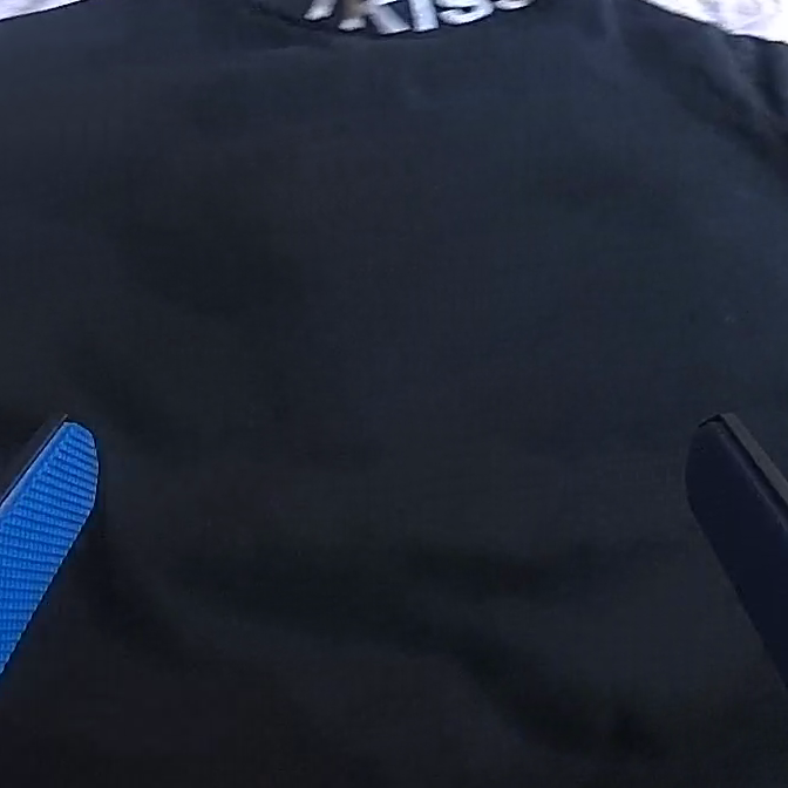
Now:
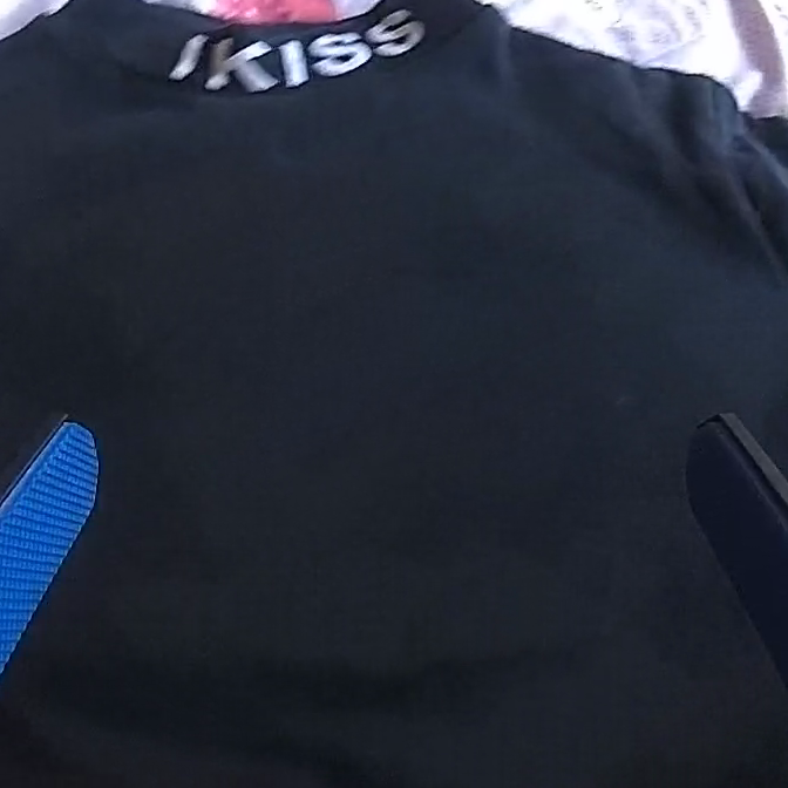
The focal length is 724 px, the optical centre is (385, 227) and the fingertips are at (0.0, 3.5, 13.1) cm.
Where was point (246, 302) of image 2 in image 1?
[391, 217]
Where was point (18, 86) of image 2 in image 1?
[160, 20]
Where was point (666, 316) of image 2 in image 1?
[762, 249]
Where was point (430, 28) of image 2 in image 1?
out of view
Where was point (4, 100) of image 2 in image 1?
[146, 32]
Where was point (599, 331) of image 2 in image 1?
[706, 257]
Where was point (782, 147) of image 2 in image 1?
out of view
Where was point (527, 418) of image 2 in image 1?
[645, 329]
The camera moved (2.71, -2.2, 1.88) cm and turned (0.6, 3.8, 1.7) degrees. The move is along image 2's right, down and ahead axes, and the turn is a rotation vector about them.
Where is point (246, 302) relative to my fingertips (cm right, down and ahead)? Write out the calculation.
Match in image 1: (391, 217)
Lens distortion: small
Without the rotation = (391, 217) rotated by (-0.6, -3.8, -1.7) degrees = (343, 225)
Disparity in x = 343 - 246 = 97 px
Pixels from centre = 343 - 385 = -42 px
Depth = (focal length * move right - pixels from centre * move ahead) / disparity = (724 * 2.71 - (-42) * 1.88) / 97 = (1962.04 - (-78.96)) / 97 = 2041 / 97 = 21.0 cm
Right of the camera = (x - centre x) * depth / focal length = (246 - 385) * 21.0 / 724 = -4.0 cm
Down from the camera = (y - centre y) * depth / focal length = (302 - 227) * 21.0 / 724 = 2.2 cm
From the fingertips = (right, down, depth) - fingertips = (-4.0, 2.2, 21.0) - (0.0, 3.5, 13.1) = (-4.0, -1.3, 7.9) cm
If I closed now, would that point be between the fingertips? no
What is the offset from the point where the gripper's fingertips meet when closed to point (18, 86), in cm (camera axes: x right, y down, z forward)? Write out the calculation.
Match in image 1: (160, 20)
Lens distortion: too large to triangulate
Estimated depth: about 23.3 cm
Right of the camera: about -13.2 cm
Down from the camera: about -5.1 cm
From the fingertips = (right, down, depth) - fingertips = (-13.2, -5.1, 23.3) - (0.0, 3.5, 13.1) = (-13.2, -8.6, 10.2) cm
If I closed now, would that point be between the fingertips? no
